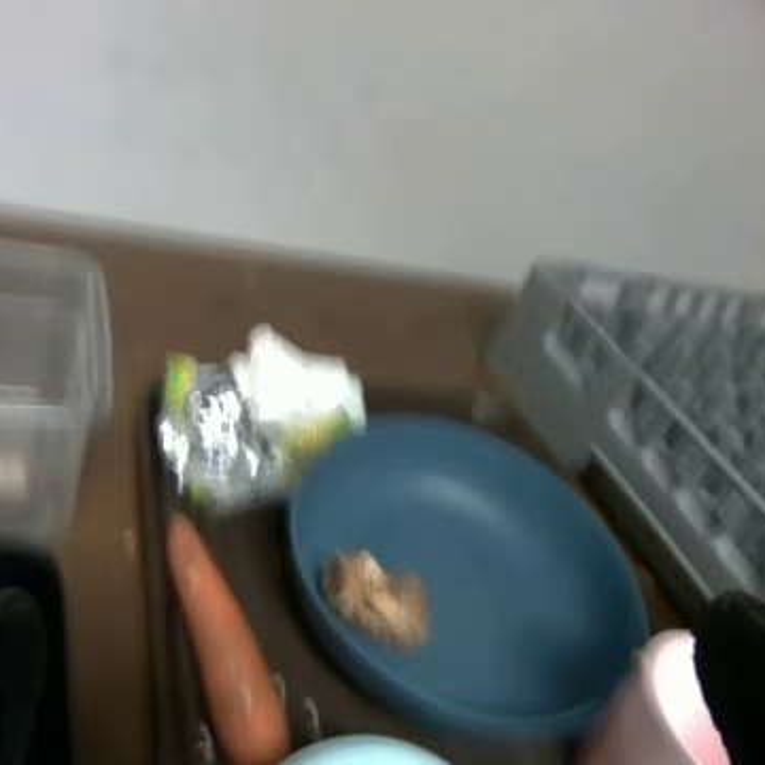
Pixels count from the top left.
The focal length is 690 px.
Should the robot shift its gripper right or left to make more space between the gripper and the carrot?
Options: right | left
right
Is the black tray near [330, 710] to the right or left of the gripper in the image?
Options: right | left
left
